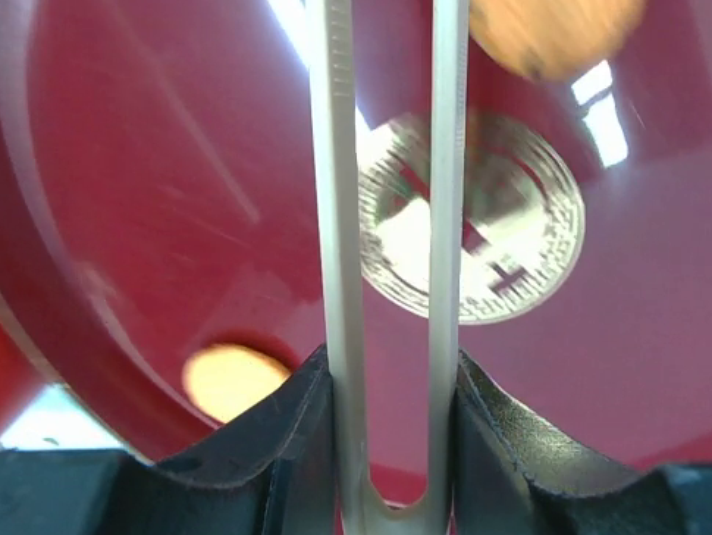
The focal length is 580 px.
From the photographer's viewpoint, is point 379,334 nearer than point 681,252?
No

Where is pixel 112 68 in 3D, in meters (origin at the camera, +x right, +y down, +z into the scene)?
(-0.068, -0.056, 0.169)

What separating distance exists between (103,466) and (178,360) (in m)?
0.202

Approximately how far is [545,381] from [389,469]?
0.081m

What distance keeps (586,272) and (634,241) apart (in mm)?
17

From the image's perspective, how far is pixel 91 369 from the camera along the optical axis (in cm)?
21.6

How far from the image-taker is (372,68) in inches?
6.02

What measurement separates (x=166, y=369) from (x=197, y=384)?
0.059 feet

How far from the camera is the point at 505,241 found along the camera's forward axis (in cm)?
17.1

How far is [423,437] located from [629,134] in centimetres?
13.8

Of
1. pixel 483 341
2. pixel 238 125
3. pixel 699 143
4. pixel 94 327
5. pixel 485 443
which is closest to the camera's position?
pixel 485 443

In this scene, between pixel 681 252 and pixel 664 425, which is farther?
pixel 664 425

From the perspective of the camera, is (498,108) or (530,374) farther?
(530,374)

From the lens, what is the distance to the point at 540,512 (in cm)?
4.5

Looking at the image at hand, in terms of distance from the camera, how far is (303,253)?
189 mm

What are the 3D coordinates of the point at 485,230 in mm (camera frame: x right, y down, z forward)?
(39, -11, 171)

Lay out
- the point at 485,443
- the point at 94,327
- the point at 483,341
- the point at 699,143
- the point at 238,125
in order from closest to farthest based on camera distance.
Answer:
the point at 485,443 < the point at 699,143 < the point at 238,125 < the point at 483,341 < the point at 94,327

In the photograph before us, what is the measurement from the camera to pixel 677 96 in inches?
5.53

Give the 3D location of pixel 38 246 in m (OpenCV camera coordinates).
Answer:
(-0.107, -0.007, 0.203)

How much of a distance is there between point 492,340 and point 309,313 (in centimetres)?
6.4

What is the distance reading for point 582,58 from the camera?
0.136 meters

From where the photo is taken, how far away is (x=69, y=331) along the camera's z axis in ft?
0.698

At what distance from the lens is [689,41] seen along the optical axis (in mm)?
134
